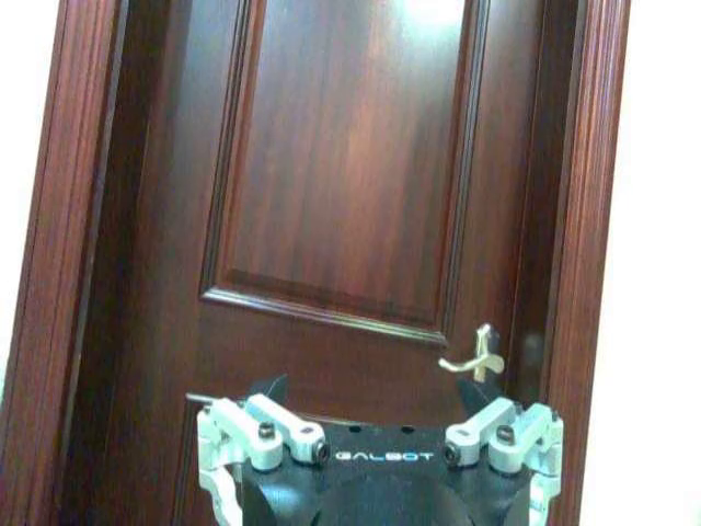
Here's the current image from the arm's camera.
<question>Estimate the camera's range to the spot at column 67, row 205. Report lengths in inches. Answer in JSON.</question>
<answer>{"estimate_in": 18.6}</answer>
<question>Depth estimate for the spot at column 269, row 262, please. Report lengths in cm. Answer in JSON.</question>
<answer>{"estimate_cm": 60.8}</answer>
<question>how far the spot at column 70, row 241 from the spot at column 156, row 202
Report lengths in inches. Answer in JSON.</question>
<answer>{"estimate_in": 5.3}</answer>
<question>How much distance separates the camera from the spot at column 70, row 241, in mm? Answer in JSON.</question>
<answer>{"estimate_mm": 471}</answer>
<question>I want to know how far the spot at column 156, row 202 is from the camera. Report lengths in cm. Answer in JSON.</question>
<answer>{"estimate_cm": 58.3}</answer>
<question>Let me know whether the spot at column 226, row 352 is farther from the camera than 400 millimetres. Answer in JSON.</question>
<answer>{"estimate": true}</answer>
